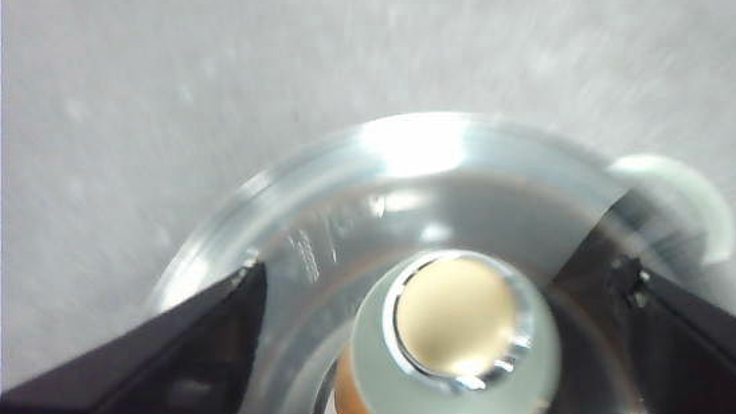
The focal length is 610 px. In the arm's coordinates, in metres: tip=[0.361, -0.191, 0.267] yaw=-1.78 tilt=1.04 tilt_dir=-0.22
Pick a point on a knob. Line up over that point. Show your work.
Knob: at (458, 323)
Going straight down, the gripper lands at: (438, 384)
Error right in the picture: about 0.007 m
Error up in the picture: about 0.016 m
Picture right, in the arm's axes = (cos(yaw), sin(yaw)) = (cos(-1.78), sin(-1.78)) = (-0.208, -0.978)
Picture up, in the arm's axes = (-sin(yaw), cos(yaw)) = (0.978, -0.208)
Move = error right * picture right + error up * picture up = 0.007 * (-0.208, -0.978) + 0.016 * (0.978, -0.208) = (0.014, -0.010) m
Target = tip + move = (0.361, -0.191) + (0.014, -0.010) = (0.375, -0.201) m
Length of the move = sqrt(0.014^2 + (-0.010)^2) = 0.017 m
Lined up already (within 0.02 m)? 0.017 < 0.02, so yes
